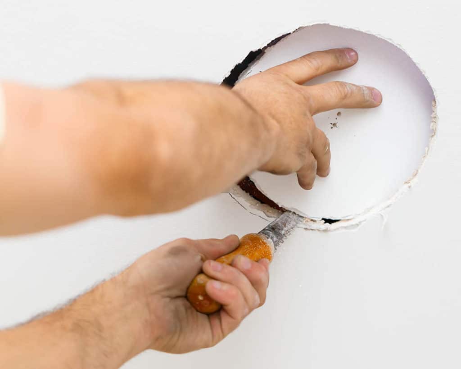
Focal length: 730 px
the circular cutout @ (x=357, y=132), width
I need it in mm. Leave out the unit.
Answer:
254
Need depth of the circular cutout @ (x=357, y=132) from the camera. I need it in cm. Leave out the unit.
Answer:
93.6
